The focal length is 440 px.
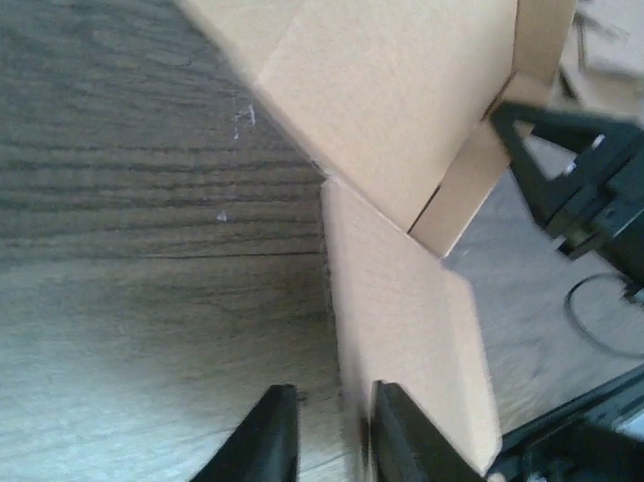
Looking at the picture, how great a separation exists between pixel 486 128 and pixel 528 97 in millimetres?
32

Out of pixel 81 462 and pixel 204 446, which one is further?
pixel 204 446

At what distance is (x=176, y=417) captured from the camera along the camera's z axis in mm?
226

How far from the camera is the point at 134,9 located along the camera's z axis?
0.724 feet

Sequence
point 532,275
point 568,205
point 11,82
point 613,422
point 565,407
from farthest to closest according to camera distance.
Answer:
point 613,422
point 565,407
point 532,275
point 568,205
point 11,82

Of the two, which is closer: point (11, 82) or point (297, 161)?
point (11, 82)

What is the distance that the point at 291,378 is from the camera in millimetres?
265

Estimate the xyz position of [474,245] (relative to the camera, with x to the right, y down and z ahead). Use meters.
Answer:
(0.131, 0.004, 0.369)

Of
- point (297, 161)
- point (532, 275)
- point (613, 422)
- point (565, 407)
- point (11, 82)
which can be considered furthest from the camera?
point (613, 422)

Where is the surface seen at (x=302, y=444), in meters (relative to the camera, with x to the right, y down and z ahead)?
(-0.012, 0.128, 0.268)

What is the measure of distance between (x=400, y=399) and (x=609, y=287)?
1.833 feet

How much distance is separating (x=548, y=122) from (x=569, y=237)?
70mm

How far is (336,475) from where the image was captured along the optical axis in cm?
28.1

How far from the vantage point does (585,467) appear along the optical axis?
0.410m

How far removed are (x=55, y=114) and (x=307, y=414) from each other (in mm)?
213

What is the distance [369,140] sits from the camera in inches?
7.31

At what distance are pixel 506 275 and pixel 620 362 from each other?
0.281 meters

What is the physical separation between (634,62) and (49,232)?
678mm

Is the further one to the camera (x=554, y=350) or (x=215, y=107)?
(x=554, y=350)

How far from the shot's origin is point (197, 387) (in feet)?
0.762

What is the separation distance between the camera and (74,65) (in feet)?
0.673

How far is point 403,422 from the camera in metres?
0.070

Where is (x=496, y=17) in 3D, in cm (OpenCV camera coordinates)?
(8.8, -11.4, 21.8)
